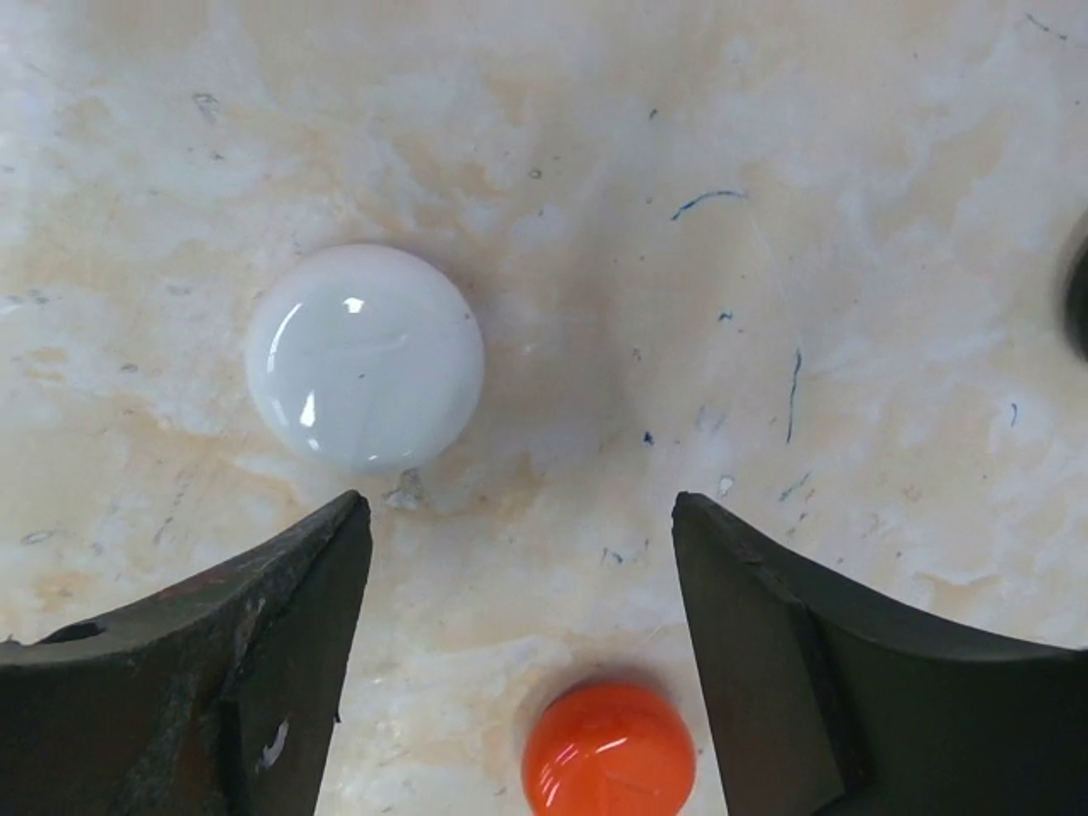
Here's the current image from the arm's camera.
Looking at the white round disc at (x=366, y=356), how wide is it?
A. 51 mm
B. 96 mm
A.
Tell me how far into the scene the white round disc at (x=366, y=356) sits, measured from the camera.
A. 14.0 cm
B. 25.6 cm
A.
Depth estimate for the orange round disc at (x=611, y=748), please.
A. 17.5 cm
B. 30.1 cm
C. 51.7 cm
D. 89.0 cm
A.
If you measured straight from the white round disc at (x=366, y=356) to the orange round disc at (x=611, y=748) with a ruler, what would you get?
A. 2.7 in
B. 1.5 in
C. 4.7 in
C.
